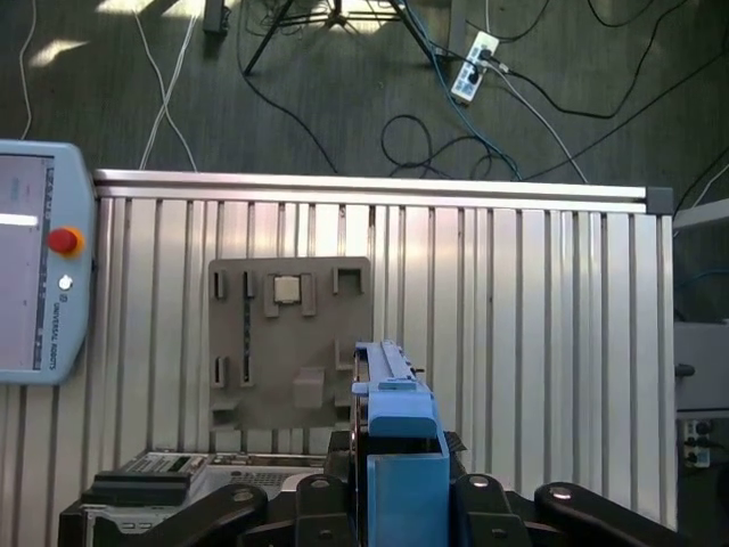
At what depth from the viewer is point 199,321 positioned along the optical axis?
1.912ft

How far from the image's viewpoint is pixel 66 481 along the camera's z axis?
22.19 inches

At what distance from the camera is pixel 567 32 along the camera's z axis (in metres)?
1.52

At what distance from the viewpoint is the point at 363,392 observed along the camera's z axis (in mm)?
149

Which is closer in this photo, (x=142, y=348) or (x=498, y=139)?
(x=142, y=348)

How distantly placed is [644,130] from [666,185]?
0.20m

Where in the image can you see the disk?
(392, 427)

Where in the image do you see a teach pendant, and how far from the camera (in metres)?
(33, 274), 0.544 metres

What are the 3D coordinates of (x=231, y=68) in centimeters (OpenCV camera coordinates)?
(-42.1, -67.9, 145.4)

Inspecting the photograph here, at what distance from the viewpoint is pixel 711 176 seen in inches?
59.85

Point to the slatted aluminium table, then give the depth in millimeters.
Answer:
(512, 320), 605 millimeters

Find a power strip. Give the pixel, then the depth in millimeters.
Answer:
(475, 57), 1473 millimeters

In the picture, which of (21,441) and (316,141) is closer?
(21,441)

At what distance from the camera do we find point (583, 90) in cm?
151.3

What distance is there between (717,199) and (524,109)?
0.73 meters

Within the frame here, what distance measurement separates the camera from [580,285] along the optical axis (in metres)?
0.61

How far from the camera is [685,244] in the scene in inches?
59.09

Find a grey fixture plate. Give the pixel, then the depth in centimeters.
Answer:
(292, 341), 57.7 centimeters

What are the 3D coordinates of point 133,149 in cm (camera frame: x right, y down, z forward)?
(-72.6, -41.0, 142.9)

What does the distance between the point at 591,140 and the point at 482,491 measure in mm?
1660

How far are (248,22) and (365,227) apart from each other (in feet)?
3.98

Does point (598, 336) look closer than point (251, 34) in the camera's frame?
Yes
